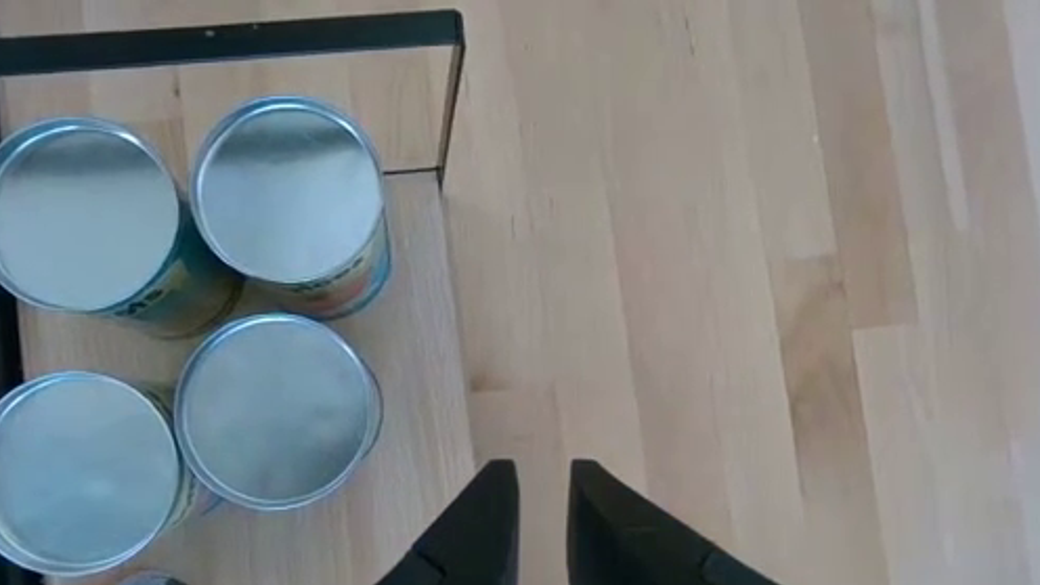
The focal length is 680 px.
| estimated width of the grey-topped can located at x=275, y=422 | 6.9cm. |
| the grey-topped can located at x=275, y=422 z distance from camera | 24.0cm. |
